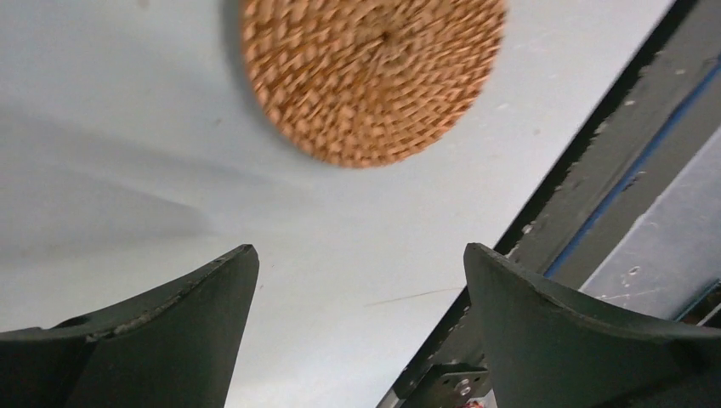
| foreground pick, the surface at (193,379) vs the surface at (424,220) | The surface at (193,379) |
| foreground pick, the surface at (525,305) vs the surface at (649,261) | The surface at (525,305) |
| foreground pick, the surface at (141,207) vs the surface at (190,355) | The surface at (190,355) |
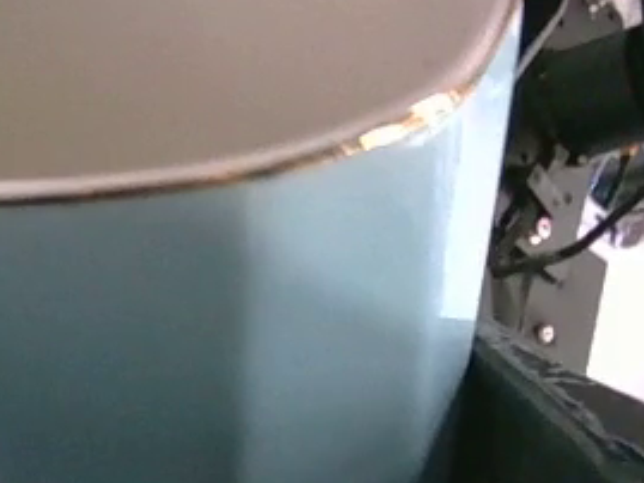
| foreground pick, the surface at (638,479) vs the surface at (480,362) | The surface at (638,479) |
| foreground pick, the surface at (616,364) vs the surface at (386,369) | The surface at (386,369) |
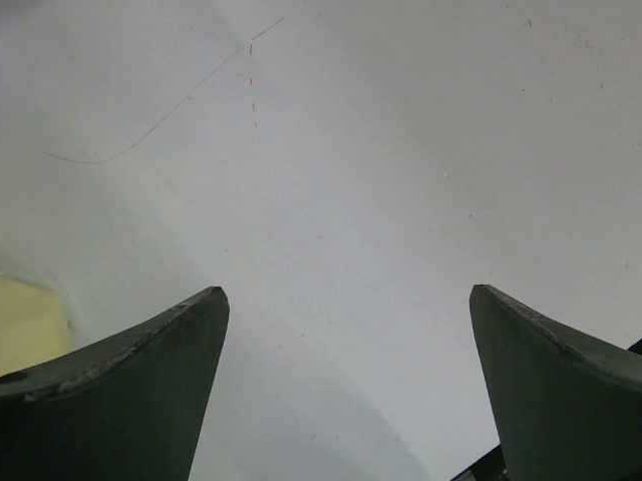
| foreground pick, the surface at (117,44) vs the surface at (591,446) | The surface at (591,446) |
